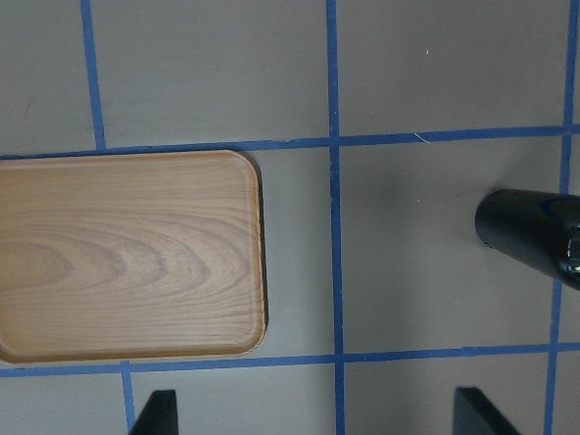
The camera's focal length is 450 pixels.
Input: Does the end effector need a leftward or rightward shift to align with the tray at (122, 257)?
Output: Looks like left.
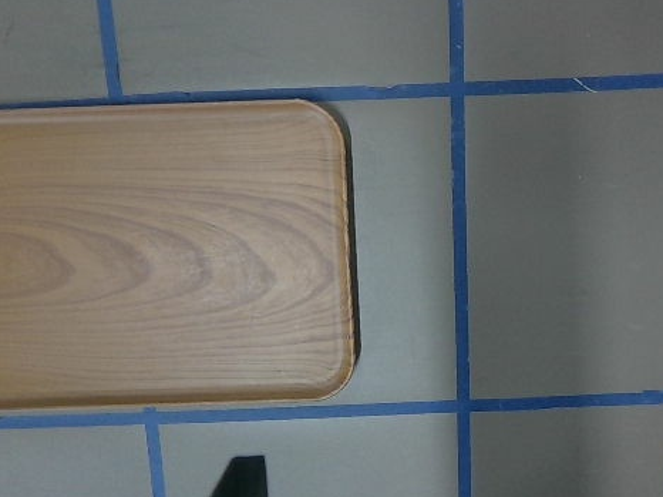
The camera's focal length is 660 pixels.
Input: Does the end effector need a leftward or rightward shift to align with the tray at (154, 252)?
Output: Looks like left.
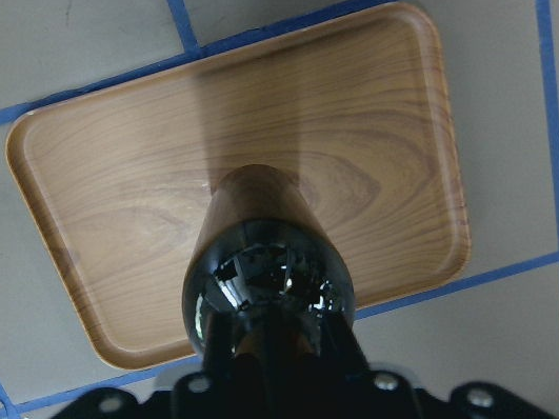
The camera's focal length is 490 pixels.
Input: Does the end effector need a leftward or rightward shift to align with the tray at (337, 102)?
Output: Looks like right.
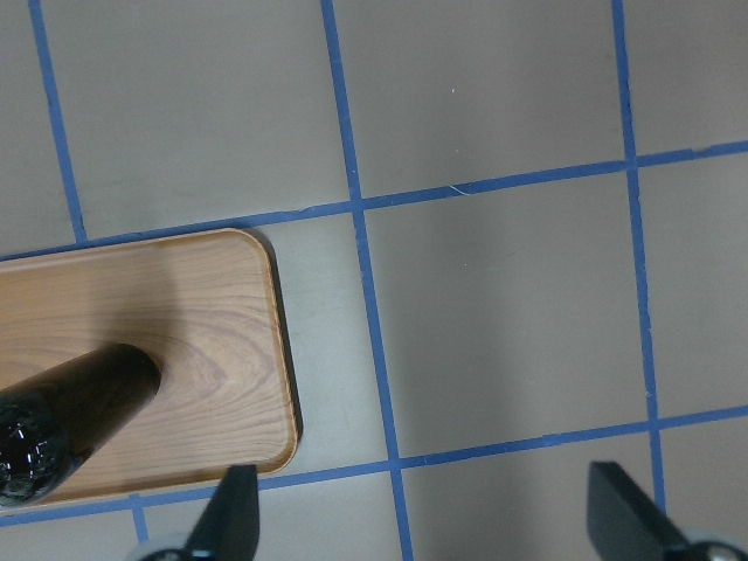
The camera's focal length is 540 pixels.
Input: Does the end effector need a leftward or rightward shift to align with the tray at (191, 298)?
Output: Looks like left.
